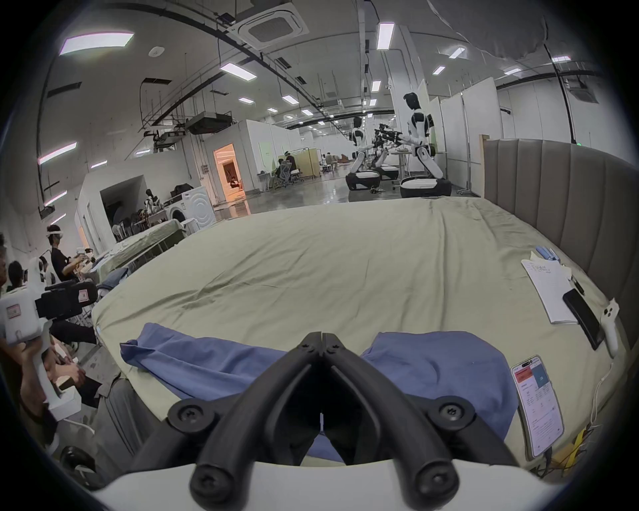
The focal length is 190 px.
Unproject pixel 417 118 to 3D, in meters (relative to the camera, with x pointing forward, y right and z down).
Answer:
(1.713, 1.200, -1.685)

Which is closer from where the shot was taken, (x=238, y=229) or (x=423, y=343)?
(x=423, y=343)

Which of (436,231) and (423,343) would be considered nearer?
(423,343)

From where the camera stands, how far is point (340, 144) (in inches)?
284.30

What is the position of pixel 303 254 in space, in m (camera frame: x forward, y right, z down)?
(0.568, -0.050, -0.006)

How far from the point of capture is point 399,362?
8.03 inches

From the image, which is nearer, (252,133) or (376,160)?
(376,160)

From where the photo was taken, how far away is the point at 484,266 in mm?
338

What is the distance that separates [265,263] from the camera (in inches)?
21.82

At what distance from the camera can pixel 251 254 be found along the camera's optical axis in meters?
0.64

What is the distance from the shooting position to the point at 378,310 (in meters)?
0.32

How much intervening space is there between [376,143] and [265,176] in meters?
5.13

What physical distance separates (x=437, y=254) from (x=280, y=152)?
887.0 cm

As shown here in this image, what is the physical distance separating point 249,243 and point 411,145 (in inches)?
97.67

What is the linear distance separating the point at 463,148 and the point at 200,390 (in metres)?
4.05

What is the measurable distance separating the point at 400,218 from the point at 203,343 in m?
0.74

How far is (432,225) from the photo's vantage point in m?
0.59

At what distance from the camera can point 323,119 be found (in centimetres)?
684.5

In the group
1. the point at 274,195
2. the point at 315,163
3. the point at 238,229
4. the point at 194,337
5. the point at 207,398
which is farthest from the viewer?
the point at 315,163

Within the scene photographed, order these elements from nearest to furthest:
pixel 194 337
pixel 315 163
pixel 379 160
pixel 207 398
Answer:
pixel 207 398
pixel 194 337
pixel 379 160
pixel 315 163

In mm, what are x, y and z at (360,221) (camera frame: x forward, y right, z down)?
(738, 166, -137)

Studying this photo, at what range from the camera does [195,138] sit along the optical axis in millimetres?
5848

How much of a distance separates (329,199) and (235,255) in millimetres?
3433
